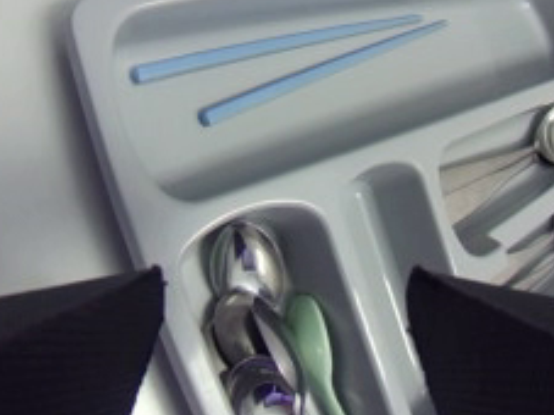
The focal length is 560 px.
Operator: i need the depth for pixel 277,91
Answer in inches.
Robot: 9.7 inches
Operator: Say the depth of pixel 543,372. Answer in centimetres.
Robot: 6.5 centimetres
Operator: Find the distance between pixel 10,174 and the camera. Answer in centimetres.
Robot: 18.8 centimetres
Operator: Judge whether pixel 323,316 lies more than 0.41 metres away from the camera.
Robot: no
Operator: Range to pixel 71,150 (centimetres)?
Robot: 20.0 centimetres
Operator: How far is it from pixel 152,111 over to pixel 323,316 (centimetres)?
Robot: 10.7 centimetres
